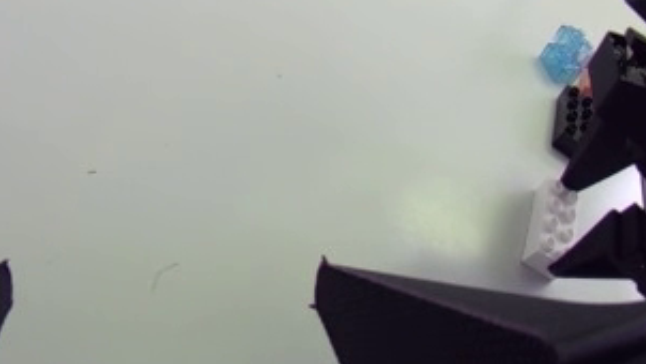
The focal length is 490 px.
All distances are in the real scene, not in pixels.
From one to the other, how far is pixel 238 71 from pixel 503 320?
0.298 metres

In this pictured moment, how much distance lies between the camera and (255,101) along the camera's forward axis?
32.1 cm

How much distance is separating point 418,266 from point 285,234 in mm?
84

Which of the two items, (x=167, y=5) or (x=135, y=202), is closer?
(x=135, y=202)

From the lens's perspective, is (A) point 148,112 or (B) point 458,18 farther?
(B) point 458,18

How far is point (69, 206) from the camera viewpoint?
0.251m

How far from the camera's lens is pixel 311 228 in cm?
28.5

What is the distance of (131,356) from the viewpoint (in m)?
0.223

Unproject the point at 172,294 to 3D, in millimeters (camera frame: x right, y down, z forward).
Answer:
(-77, 60, 244)

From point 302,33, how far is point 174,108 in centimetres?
12.3

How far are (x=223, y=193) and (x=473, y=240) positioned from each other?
165 millimetres

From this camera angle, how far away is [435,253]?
29.8 cm

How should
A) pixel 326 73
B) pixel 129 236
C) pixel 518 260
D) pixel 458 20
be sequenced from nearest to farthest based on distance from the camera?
pixel 129 236 < pixel 518 260 < pixel 326 73 < pixel 458 20

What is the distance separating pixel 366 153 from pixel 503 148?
118 millimetres

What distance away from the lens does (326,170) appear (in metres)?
0.307

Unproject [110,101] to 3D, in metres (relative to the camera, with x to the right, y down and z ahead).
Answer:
(-0.138, -0.053, 0.294)

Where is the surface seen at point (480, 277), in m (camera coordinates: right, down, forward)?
(0.104, 0.060, 0.298)

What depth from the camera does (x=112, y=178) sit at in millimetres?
267

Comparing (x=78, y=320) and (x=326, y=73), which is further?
(x=326, y=73)

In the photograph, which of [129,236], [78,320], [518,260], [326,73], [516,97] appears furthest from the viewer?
[516,97]

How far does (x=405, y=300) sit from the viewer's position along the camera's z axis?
3.21 inches

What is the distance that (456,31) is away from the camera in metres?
0.415

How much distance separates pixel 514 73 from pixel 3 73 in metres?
0.419
